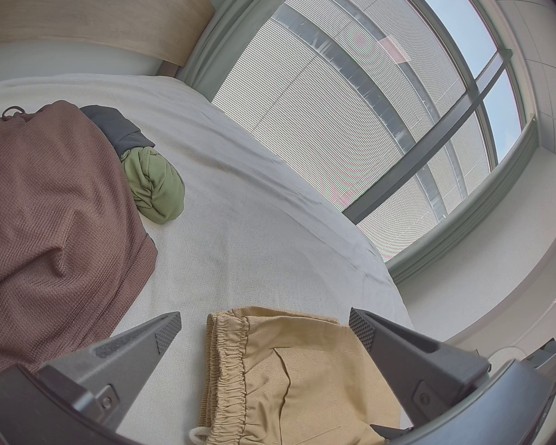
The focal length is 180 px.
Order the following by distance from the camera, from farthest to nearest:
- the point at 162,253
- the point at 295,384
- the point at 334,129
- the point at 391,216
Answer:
the point at 391,216 → the point at 334,129 → the point at 162,253 → the point at 295,384

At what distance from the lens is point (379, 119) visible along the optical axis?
1094 mm

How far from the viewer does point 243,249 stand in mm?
310

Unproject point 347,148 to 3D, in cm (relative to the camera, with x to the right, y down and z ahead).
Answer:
(50.3, -53.2, 120.8)

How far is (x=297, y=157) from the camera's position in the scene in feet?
4.05

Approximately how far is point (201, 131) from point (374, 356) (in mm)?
638

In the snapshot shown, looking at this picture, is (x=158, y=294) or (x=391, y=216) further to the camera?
(x=391, y=216)

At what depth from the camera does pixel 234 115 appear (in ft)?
3.41

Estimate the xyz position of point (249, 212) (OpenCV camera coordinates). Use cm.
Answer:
(-6.4, -2.2, 39.7)

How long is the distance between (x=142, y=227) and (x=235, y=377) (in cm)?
19.3

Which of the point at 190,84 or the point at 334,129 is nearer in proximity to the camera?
the point at 190,84

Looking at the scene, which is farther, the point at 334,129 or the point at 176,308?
the point at 334,129

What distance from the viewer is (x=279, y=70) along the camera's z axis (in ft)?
2.95

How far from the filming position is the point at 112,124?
0.593ft

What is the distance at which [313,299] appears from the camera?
0.35 meters

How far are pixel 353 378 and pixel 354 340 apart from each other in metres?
0.07

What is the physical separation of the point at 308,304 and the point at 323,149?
1.14 metres

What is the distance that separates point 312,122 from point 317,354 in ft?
4.04

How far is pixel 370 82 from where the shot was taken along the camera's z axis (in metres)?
0.90

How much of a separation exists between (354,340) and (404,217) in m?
1.52

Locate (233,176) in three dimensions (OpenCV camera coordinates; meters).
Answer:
(-0.115, -0.123, 0.458)

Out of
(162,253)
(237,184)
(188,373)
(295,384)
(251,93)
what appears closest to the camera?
(188,373)

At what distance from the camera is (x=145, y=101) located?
375 mm
